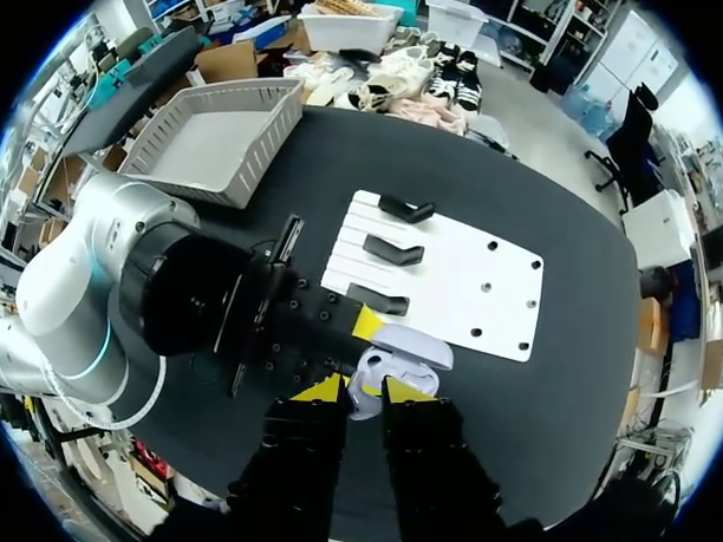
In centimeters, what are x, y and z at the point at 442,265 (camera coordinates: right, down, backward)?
(10.2, -0.8, -30.4)

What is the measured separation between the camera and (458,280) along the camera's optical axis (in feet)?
0.983

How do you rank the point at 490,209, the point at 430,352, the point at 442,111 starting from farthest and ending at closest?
1. the point at 442,111
2. the point at 490,209
3. the point at 430,352

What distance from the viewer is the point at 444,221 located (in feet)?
1.047

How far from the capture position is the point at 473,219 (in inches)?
13.04

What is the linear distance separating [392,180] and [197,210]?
31.5cm

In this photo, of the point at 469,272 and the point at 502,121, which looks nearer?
the point at 469,272

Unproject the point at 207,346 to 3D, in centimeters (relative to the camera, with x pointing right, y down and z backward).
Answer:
(-10.5, 5.0, -14.1)

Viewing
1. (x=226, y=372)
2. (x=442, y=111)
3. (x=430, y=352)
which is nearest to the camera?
(x=430, y=352)

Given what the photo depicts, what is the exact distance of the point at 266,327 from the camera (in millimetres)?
149

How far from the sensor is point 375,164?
1.159 ft

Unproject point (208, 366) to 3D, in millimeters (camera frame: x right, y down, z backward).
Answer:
(-111, 67, -145)

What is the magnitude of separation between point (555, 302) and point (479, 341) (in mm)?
161

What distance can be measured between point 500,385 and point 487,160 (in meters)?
0.361

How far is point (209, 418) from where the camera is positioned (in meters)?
0.259

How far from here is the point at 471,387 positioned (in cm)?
27.3

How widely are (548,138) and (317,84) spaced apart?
1878mm

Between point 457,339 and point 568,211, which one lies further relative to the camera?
point 568,211

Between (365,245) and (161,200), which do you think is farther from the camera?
(365,245)

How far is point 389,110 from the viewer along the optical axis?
66.1 cm

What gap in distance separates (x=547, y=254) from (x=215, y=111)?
70.5 centimetres

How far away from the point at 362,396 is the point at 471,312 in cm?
22.7

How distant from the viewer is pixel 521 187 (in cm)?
35.0
